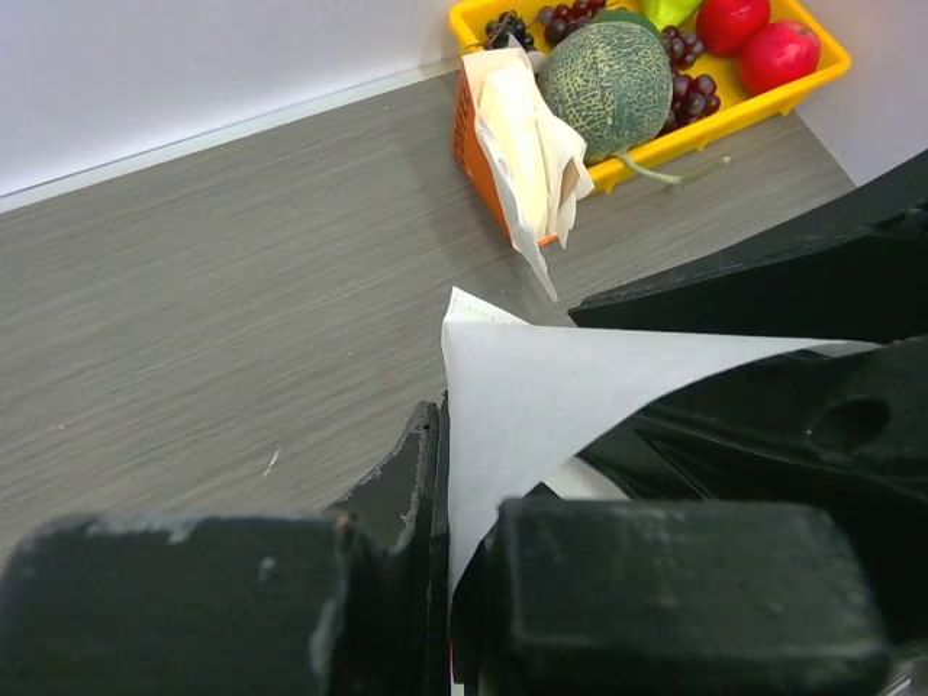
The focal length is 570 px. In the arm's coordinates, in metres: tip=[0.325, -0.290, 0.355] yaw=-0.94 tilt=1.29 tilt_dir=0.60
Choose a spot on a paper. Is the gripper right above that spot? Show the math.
Paper: pixel (537, 392)
Going straight down, the gripper lands at: (452, 420)
Offset right in the picture ≈ 0.012 m
Offset up in the picture ≈ -0.007 m (measured parallel to the ground, though from here the point appears above the landing spot)
Picture right, in the arm's axes = (cos(yaw), sin(yaw)) = (cos(-0.94), sin(-0.94)) = (0.590, -0.808)
Picture up, in the arm's axes = (-sin(yaw), cos(yaw)) = (0.808, 0.590)
Move = offset right × picture right + offset up × picture up = 0.012 × (0.590, -0.808) + (-0.007) × (0.808, 0.590) = (0.001, -0.014) m
Target = tip + move = (0.325, -0.290) + (0.001, -0.014) = (0.326, -0.304) m
Length of the move = √(0.001² + (-0.014)²) = 0.014 m
Lined up (within 0.02 m)? 0.014 < 0.02, so yes
